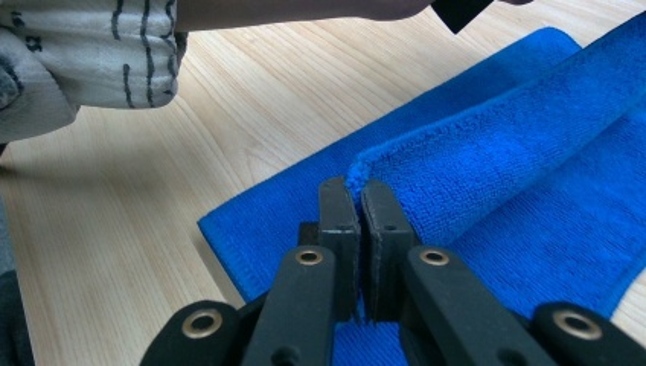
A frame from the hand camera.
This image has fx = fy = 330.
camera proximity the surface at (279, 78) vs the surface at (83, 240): The surface at (83, 240).
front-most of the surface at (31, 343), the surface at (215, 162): The surface at (31, 343).
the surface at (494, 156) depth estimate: 15 cm.
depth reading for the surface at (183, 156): 21 cm.
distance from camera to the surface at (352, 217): 8 cm.
